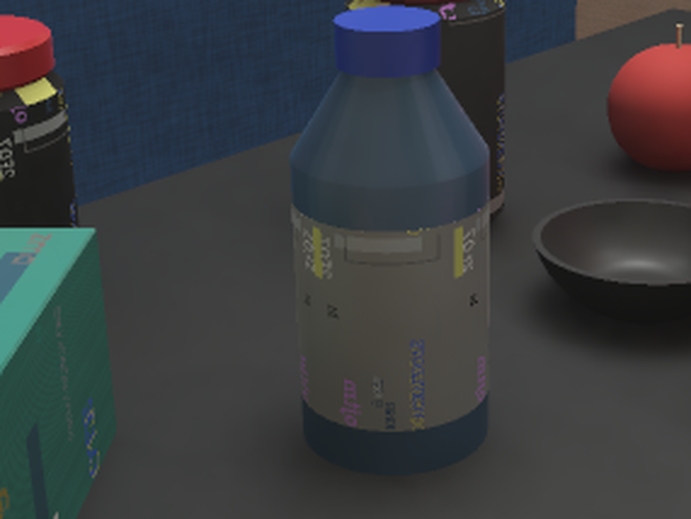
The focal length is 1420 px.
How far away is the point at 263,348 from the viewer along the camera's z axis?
50.3cm

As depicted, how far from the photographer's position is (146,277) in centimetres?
56.2

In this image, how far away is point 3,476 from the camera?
1.135ft

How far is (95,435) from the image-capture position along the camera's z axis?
0.428m

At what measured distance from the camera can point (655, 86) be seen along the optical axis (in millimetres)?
622

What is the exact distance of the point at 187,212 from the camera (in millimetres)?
626

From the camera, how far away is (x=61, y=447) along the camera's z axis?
1.290 feet

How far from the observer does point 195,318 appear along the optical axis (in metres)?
0.527
